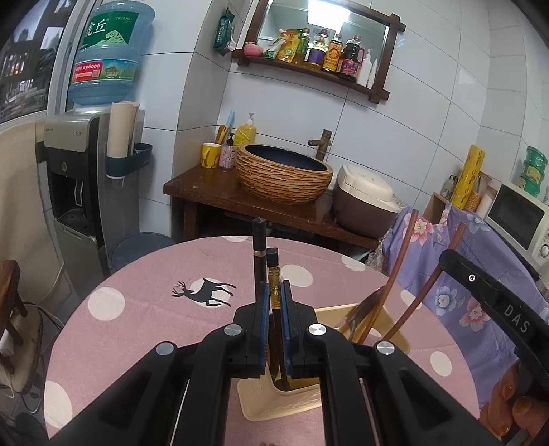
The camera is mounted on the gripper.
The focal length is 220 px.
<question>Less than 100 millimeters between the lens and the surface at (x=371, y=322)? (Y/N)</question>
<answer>N</answer>
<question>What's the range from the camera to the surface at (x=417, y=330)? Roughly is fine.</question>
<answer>approximately 37 centimeters</answer>
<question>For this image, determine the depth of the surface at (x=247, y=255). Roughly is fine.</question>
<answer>approximately 48 centimeters</answer>
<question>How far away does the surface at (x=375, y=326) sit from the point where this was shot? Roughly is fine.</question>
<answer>approximately 20 centimeters</answer>
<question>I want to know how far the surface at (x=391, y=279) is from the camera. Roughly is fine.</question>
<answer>approximately 20 centimeters</answer>
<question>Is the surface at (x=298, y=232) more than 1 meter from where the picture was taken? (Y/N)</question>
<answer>N</answer>
